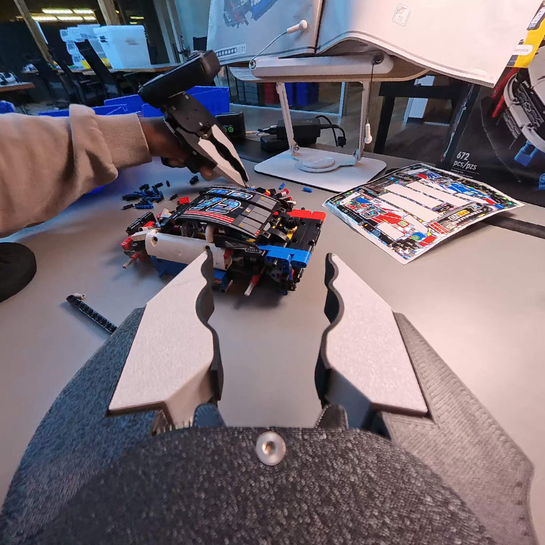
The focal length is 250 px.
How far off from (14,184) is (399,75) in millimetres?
506

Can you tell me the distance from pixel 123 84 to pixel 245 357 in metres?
4.187

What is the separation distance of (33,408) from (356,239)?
0.344 m

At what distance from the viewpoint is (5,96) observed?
2157mm

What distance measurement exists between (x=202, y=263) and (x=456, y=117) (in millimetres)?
489

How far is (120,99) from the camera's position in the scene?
0.704 meters

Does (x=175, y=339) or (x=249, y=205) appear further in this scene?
(x=249, y=205)

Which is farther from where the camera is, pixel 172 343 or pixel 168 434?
pixel 172 343

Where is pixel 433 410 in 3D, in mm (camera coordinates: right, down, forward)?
(39, 34, 60)

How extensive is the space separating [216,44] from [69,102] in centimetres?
568.9

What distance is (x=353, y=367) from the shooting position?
7.0cm

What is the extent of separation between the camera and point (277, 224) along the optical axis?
249 millimetres

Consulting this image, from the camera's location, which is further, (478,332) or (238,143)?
(238,143)

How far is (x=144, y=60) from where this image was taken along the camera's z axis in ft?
11.922

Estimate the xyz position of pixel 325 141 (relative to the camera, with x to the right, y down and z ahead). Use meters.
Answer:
(0.614, -1.514, 2.860)

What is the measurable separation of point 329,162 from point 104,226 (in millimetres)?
404

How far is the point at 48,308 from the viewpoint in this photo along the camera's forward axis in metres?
0.258

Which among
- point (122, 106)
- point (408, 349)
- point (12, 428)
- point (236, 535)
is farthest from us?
point (122, 106)

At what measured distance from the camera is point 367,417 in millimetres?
64

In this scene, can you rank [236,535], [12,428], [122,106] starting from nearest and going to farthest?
[236,535]
[12,428]
[122,106]

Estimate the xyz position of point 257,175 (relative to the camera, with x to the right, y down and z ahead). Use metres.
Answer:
(-0.030, -0.190, 0.486)

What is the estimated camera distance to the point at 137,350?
0.074 meters

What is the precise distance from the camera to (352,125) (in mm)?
3296
